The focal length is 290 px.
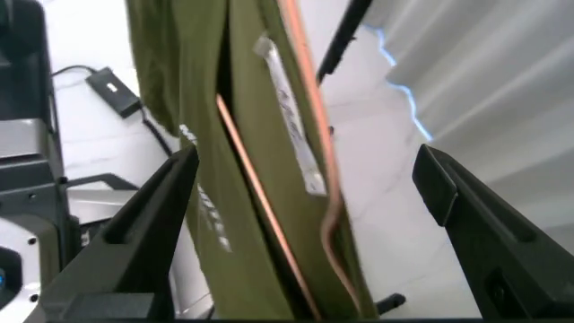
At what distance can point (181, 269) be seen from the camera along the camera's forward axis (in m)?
0.765

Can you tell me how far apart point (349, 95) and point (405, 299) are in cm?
90.3

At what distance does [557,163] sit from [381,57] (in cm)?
92.4

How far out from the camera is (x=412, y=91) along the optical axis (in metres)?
1.450

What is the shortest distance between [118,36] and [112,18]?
0.353 ft

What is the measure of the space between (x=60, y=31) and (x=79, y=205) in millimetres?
912

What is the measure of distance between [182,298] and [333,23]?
147.0 centimetres

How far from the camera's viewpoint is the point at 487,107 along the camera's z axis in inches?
41.71

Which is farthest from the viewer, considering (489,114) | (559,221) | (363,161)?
(363,161)

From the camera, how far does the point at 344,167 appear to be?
1248 millimetres

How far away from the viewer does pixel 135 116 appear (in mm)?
1150

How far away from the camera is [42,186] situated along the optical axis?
0.353 m

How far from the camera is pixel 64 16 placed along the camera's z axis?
1.253 meters

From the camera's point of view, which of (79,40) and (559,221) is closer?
(559,221)

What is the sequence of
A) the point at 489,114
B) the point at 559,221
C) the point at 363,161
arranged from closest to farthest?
the point at 559,221 < the point at 489,114 < the point at 363,161

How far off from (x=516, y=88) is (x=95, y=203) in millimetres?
1331

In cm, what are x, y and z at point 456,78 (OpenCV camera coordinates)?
(70.1, -34.0, 117.5)

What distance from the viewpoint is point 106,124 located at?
1110 millimetres

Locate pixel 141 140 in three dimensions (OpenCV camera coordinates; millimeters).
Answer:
(-553, -83, 1115)

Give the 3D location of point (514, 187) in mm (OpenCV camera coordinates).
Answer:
(824, 93, 1031)

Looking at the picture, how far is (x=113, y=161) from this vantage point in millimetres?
1060

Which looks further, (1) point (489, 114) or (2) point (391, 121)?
(2) point (391, 121)
